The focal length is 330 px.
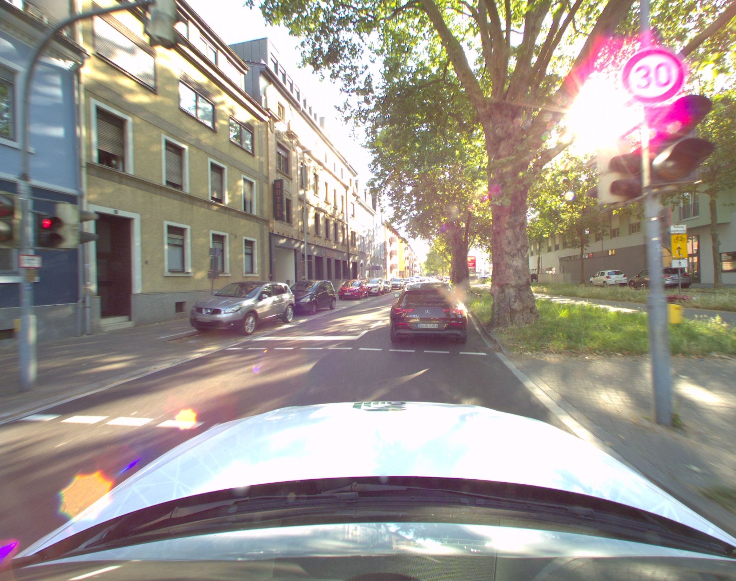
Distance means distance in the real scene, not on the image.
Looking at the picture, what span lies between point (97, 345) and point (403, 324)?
25.3 ft

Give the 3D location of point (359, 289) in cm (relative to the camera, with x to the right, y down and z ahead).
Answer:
(-63, -12, 2427)

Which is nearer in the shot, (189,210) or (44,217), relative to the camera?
(44,217)

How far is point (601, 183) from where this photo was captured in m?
3.84

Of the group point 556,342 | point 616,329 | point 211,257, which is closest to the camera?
point 556,342

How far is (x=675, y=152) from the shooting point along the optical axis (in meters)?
3.02

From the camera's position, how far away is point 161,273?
12.5m

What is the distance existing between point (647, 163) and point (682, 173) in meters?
0.31

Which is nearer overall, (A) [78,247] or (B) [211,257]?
(A) [78,247]

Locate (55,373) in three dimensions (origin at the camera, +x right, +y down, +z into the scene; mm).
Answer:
(-5612, 1469, 6056)

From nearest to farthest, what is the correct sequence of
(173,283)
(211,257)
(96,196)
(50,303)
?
1. (50,303)
2. (96,196)
3. (173,283)
4. (211,257)

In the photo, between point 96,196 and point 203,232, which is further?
point 203,232

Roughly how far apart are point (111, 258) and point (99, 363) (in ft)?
21.1

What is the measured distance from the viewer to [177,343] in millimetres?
8638

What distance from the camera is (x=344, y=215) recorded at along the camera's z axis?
3502cm

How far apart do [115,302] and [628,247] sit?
43.8m

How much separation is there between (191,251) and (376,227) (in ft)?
136

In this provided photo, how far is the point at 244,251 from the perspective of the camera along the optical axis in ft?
57.2

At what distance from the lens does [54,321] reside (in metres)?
9.07

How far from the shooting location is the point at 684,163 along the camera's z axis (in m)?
2.98

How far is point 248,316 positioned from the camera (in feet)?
32.5

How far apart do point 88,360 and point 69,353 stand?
0.93m

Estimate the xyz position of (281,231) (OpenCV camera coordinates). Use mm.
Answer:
(-5614, -3826, 21250)
